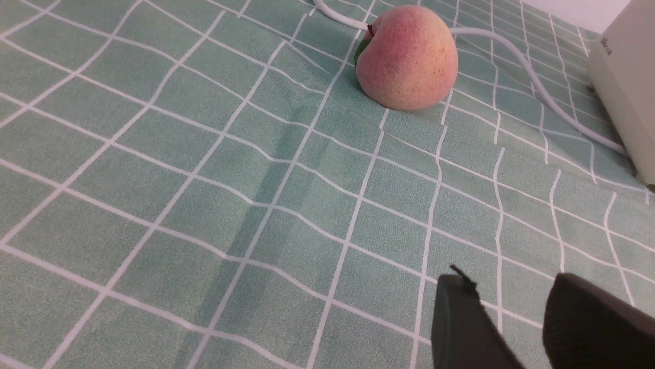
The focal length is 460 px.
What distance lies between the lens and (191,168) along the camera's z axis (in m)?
0.246

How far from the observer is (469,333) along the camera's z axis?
0.085 metres

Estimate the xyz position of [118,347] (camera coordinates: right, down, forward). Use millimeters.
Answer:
(-79, 59, 173)

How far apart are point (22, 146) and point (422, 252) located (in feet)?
0.698

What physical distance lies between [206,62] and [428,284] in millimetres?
202

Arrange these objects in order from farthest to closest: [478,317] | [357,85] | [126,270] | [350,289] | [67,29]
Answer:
1. [357,85]
2. [67,29]
3. [350,289]
4. [126,270]
5. [478,317]

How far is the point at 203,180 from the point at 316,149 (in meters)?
0.081

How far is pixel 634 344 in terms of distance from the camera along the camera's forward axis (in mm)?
87

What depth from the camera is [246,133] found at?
0.920ft

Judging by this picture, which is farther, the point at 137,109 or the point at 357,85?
the point at 357,85

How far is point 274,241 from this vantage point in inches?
9.24

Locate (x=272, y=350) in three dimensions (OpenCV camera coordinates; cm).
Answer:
(-2.5, 6.8, 19.6)

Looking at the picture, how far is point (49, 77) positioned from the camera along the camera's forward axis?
24.9cm

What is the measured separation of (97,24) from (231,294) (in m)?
0.202

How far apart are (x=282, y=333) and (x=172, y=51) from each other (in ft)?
0.664

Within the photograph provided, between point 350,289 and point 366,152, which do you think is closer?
point 350,289

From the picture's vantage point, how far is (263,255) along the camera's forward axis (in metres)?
0.226

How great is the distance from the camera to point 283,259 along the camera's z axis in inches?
9.02

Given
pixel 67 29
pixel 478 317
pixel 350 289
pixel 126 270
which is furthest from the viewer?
pixel 67 29

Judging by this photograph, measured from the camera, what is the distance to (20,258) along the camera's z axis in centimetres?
18.1

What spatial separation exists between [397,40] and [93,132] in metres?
0.200

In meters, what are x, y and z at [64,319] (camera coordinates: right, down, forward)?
(-0.099, 0.048, 0.172)

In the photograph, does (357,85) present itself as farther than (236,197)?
Yes
